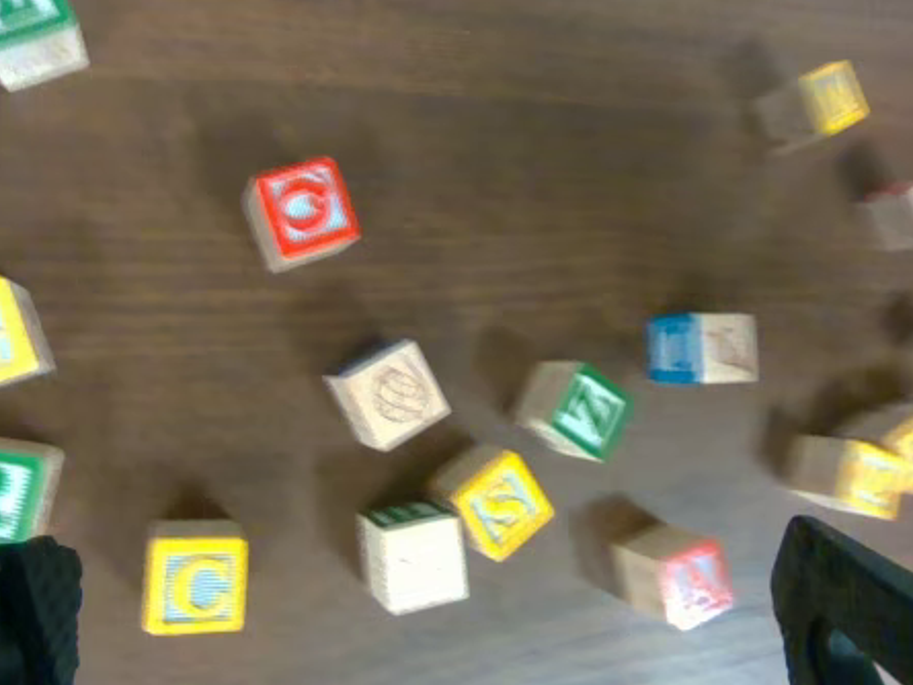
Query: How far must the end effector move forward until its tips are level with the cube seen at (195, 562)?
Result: 9.1 centimetres
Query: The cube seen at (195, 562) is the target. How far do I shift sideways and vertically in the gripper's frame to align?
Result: left 6.7 centimetres, then down 8.9 centimetres
